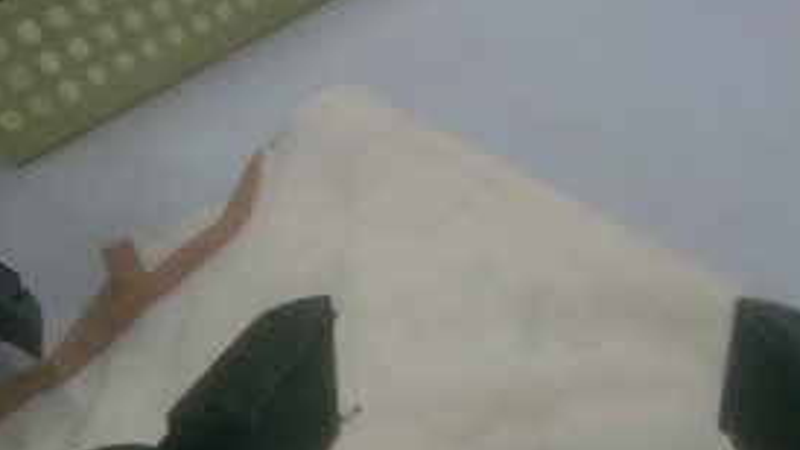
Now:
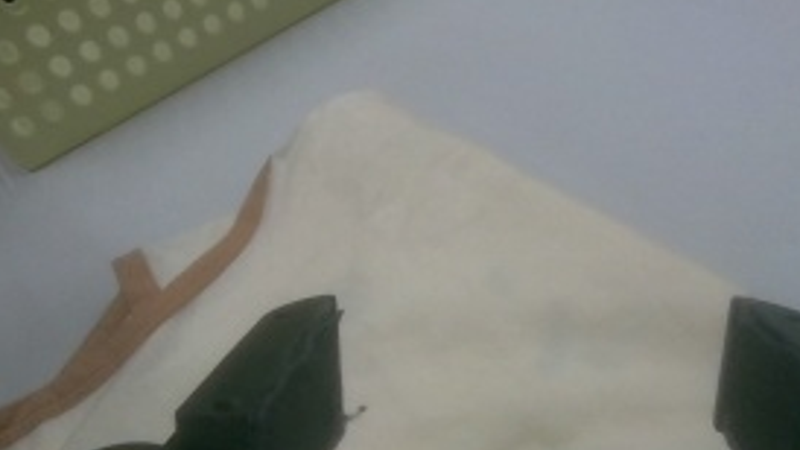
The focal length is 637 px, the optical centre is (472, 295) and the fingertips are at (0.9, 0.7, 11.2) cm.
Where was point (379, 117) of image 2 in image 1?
[366, 111]
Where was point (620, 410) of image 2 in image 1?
[599, 387]
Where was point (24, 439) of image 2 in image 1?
[18, 412]
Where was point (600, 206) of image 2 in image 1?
[582, 197]
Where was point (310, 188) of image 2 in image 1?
[299, 178]
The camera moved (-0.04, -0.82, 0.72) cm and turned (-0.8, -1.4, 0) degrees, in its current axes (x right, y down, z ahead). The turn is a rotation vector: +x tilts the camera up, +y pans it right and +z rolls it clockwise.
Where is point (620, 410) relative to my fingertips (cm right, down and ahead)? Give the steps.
In image 1: (599, 387)
Lens distortion: small
With the camera's turn undone = (599, 387) rotated by (0.8, 1.4, 0) degrees = (615, 378)
Parallax in y = 378 - 410 = -32 px
Pixels from centre = 378 - 295 = 83 px
Depth = (focal length · move down - pixels from centre · move ahead) / parallax = (637 · (-0.82) - 83 · 0.72) / (-32) = (-522.34 - 59.76) / (-32) = -582.1 / (-32) = 18.2 cm
Right of the camera = (x - centre x) · depth / focal length = (620 - 472) · 18.2 / 637 = 4.2 cm
Down from the camera = (y - centre y) · depth / focal length = (410 - 295) · 18.2 / 637 = 3.3 cm
From the fingertips = (right, down, depth) - fingertips = (4.2, 3.3, 18.2) - (0.9, 0.7, 11.2) = (3.3, 2.6, 7.0) cm
Is that point where the fingertips would close? no
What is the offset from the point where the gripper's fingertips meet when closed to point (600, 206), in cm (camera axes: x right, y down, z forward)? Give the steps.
In image 1: (582, 197)
Lens distortion: small
With the camera's turn undone = (582, 197) rotated by (0.8, 1.4, 0) degrees = (598, 187)
Parallax in y = 187 - 206 = -19 px
Pixels from centre = 187 - 295 = -108 px
Depth = (focal length · move down - pixels from centre · move ahead) / parallax = (637 · (-0.82) - (-108) · 0.72) / (-19) = (-522.34 - (-77.76)) / (-19) = -444.58 / (-19) = 23.4 cm
Right of the camera = (x - centre x) · depth / focal length = (600 - 472) · 23.4 / 637 = 4.7 cm
Down from the camera = (y - centre y) · depth / focal length = (206 - 295) · 23.4 / 637 = -3.3 cm
From the fingertips = (right, down, depth) - fingertips = (4.7, -3.3, 23.4) - (0.9, 0.7, 11.2) = (3.8, -4.0, 12.2) cm
Is that point where the fingertips would close? no
